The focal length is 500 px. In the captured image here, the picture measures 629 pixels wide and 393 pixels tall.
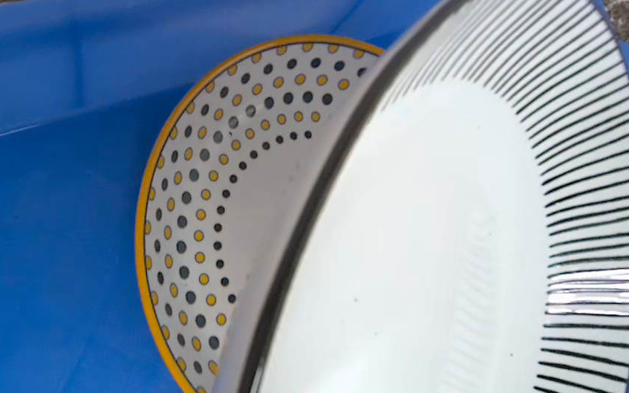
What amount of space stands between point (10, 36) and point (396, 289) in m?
0.151

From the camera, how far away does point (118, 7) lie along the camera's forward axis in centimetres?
17.4

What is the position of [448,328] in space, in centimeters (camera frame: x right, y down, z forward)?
(4.2, 4.1, 18.3)

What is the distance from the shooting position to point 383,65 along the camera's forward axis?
9.6cm

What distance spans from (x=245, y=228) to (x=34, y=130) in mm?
121

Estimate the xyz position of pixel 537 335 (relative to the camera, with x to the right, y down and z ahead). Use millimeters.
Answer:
(81, 49, 214)

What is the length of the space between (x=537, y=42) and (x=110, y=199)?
0.197 m

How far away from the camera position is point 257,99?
0.872 feet

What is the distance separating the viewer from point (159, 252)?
0.230 m

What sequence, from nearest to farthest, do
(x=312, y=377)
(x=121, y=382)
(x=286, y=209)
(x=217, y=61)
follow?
(x=286, y=209) < (x=312, y=377) < (x=121, y=382) < (x=217, y=61)

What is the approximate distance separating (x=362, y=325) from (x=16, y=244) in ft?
0.585

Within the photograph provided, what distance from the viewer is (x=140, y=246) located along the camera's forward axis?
21.8cm

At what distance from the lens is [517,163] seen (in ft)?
0.608

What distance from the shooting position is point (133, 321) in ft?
0.803

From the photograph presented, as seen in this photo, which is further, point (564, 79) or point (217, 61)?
point (217, 61)

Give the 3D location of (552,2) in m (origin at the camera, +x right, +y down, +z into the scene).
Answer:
(0.059, -0.047, 0.143)

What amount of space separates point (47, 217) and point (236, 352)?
201 mm

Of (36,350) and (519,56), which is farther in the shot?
(36,350)

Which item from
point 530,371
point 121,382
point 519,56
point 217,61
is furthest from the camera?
point 217,61

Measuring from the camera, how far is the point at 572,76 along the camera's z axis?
0.171 metres

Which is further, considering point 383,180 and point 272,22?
point 272,22

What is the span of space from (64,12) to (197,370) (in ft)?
0.501

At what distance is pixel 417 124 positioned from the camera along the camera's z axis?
147 mm
